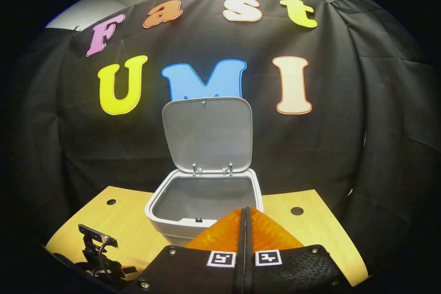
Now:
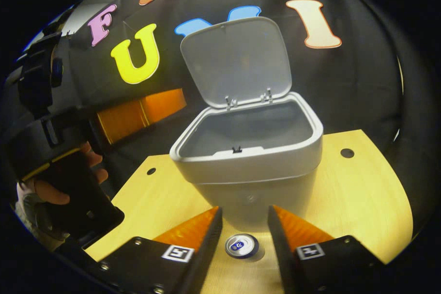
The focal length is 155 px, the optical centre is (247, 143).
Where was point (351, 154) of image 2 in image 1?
[300, 212]
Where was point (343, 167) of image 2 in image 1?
[292, 222]
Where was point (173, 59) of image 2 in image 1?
[154, 101]
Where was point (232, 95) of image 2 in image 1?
[199, 163]
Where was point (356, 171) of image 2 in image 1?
[303, 225]
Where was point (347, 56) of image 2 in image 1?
[314, 122]
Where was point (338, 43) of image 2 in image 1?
[308, 109]
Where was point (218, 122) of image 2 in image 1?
[183, 183]
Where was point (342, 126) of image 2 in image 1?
[297, 185]
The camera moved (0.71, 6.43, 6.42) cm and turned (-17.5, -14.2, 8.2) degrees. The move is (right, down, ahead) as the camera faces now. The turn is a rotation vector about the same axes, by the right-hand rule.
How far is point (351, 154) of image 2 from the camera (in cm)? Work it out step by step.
Match in image 1: (300, 212)
Lens distortion: too large to triangulate
Depth ~ 47.3 cm
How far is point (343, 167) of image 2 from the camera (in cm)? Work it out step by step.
Match in image 1: (292, 222)
Lens distortion: too large to triangulate
Depth ~ 43.3 cm
